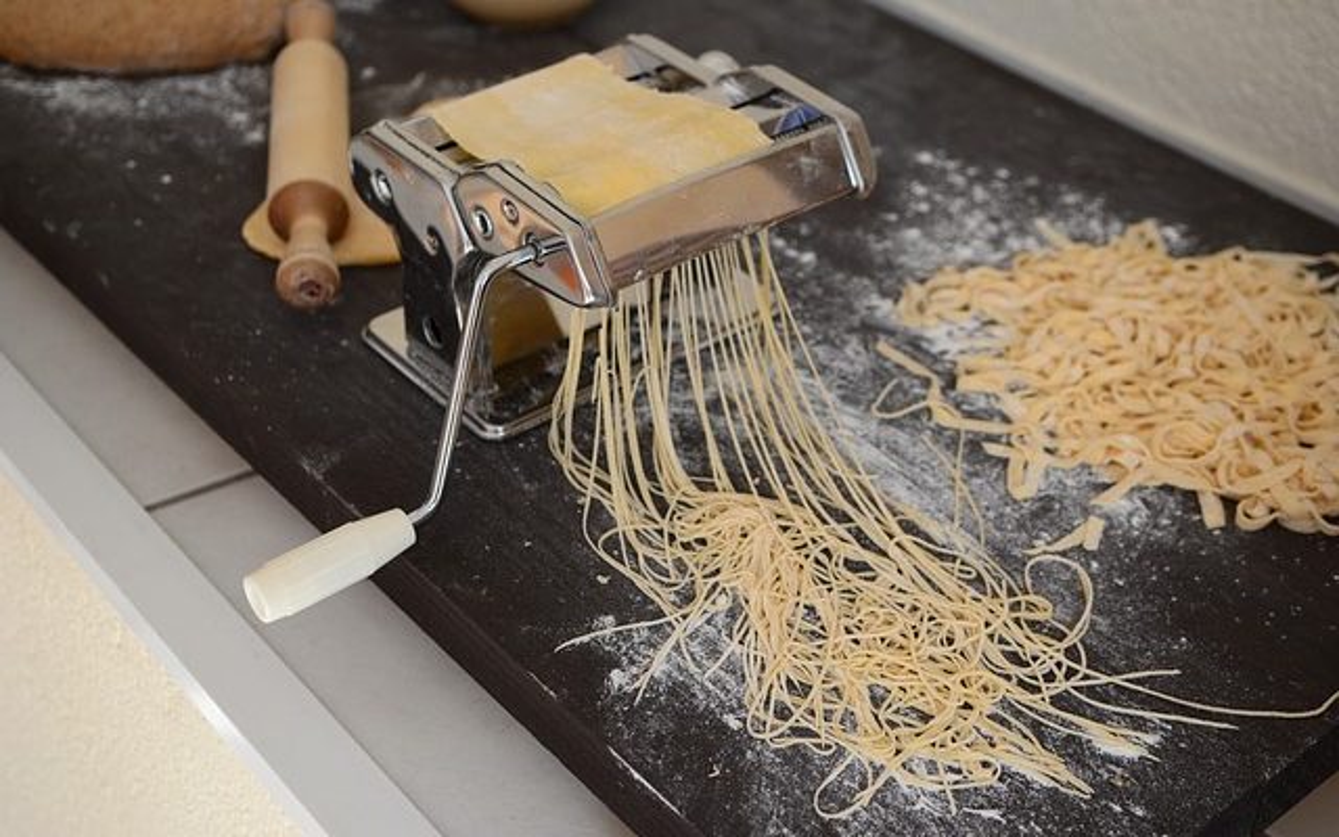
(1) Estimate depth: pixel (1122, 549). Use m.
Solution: 1.49 meters
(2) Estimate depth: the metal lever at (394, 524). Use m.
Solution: 1.38 meters
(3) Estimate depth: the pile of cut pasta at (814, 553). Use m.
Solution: 1.46 meters
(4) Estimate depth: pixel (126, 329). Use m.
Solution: 1.67 meters
